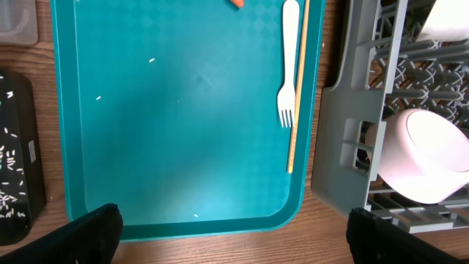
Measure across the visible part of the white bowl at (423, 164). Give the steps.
Actual size ≈ 10.9 cm
Opposite edges: (420, 201), (432, 112)
Size in pixels = √((432 − 420)² + (201 − 112)²) = 90 px
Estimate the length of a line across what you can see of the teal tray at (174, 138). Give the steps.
Actual size ≈ 30.2 cm
Opposite edges: (60, 120), (311, 120)
Size in pixels = 311 − 60 = 251 px
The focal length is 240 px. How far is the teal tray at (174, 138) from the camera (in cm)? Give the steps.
Distance = focal length × actual size ÷ size in pixels = 240 × 30.2 ÷ 251 = 28.9 cm
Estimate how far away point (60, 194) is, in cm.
28.8
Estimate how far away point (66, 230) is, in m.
0.069
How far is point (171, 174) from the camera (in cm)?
30.9
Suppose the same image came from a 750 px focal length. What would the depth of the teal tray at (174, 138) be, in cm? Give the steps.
Distance = focal length × actual size ÷ size in pixels = 750 × 30.2 ÷ 251 = 90.2 cm
